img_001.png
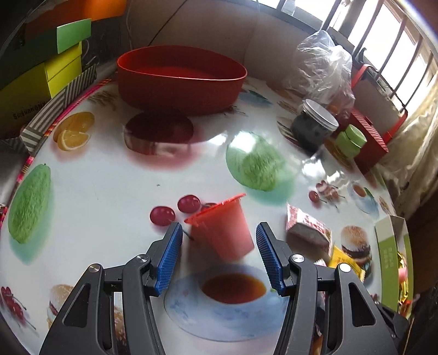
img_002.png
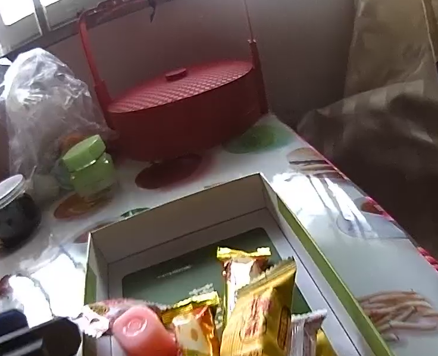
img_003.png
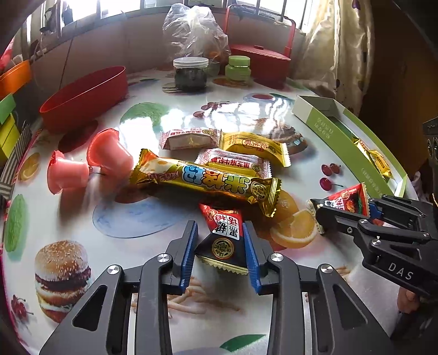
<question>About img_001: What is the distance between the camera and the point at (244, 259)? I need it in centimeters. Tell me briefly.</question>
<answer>12.6cm.</answer>
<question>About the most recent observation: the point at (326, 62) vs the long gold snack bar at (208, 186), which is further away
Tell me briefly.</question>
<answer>The point at (326, 62), I'd say.</answer>
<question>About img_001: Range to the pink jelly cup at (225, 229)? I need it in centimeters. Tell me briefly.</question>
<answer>Depth: 10.6cm.</answer>
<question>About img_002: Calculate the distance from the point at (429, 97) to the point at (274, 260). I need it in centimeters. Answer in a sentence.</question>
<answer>That's roughly 43.6cm.</answer>
